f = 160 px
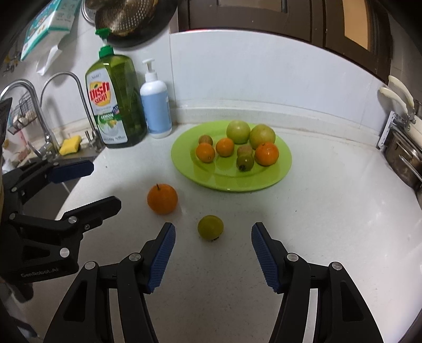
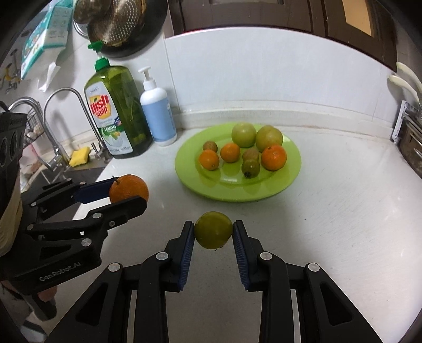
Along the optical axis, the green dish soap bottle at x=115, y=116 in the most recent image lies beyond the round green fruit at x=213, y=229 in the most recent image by 16.2 cm.
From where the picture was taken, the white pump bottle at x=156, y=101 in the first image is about 29.7 cm away.
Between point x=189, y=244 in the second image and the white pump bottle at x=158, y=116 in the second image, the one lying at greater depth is the white pump bottle at x=158, y=116 in the second image.
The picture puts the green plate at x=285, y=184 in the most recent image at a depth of 21.3 cm.
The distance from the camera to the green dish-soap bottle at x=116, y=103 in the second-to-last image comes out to 26.2 cm.
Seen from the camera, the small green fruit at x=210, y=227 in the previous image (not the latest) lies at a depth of 17.5 cm.
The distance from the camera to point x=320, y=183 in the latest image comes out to 22.8 cm.
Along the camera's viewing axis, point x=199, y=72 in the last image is 31.6 cm out.
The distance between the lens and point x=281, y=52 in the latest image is 25.3 cm.
